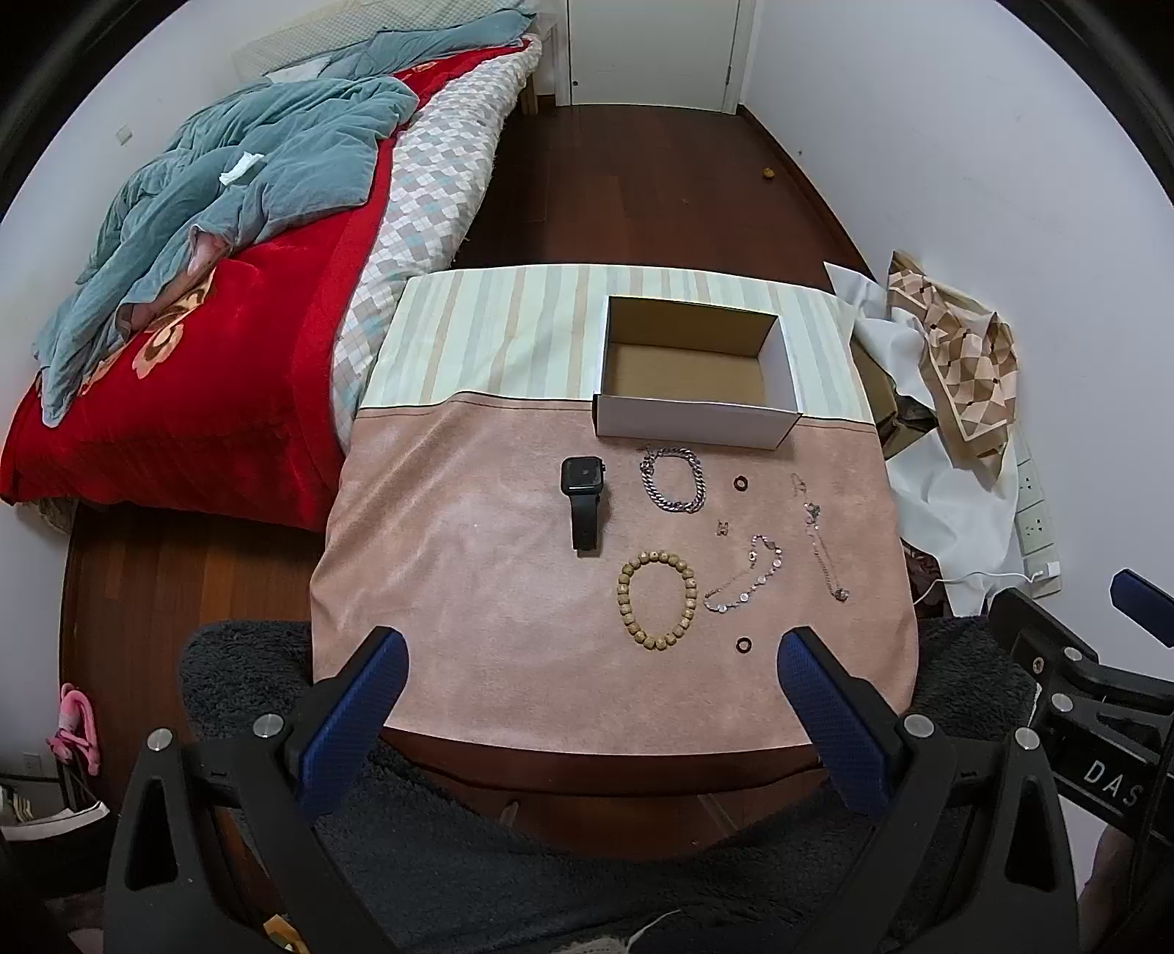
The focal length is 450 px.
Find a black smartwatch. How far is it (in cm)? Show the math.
Pixel: (580, 472)
Edges: (578, 550), (584, 457)
Size in pixels = √((584 - 578)² + (550 - 457)²) = 93 px
Actual size ≈ 7.7 cm
Distance = focal length · actual size / size in pixels = 450 · 7.7 / 93 = 37.3 cm
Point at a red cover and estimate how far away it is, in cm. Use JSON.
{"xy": [210, 415], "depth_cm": 41.5}
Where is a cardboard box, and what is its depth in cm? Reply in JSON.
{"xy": [687, 372], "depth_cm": 45.0}
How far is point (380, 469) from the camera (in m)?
0.408
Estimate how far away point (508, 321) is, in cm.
47.9
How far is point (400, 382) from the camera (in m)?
0.449
